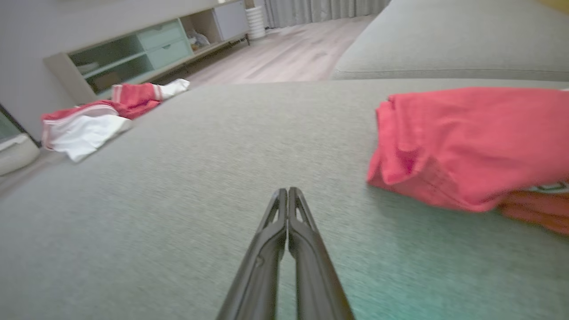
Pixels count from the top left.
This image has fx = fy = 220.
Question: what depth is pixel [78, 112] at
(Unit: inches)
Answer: 14.2 inches

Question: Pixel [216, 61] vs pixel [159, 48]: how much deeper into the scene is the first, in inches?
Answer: 24.8 inches

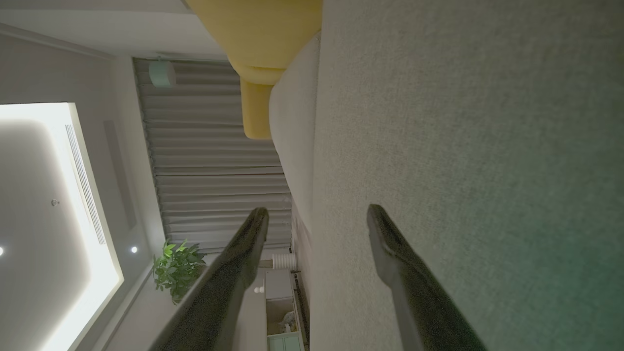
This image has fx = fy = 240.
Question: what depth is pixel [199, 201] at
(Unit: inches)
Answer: 150.8 inches

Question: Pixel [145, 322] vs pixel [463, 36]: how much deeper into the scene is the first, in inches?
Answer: 103.2 inches

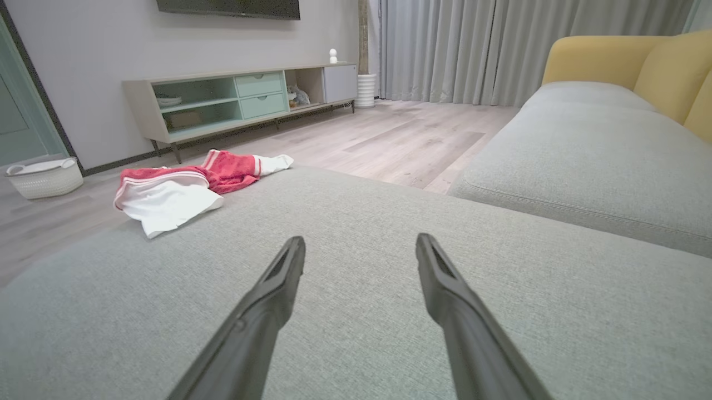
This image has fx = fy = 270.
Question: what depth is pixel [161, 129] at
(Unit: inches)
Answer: 64.6 inches

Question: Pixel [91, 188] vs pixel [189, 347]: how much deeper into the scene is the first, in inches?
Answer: 51.0 inches

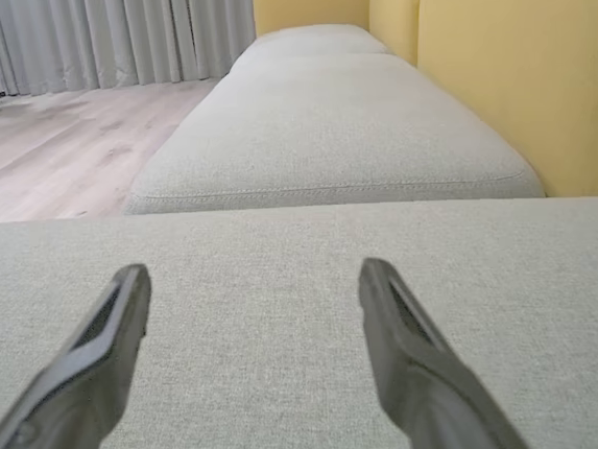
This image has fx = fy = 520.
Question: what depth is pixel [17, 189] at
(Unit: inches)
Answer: 69.3 inches

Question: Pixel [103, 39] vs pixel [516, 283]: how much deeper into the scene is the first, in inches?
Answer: 129.4 inches

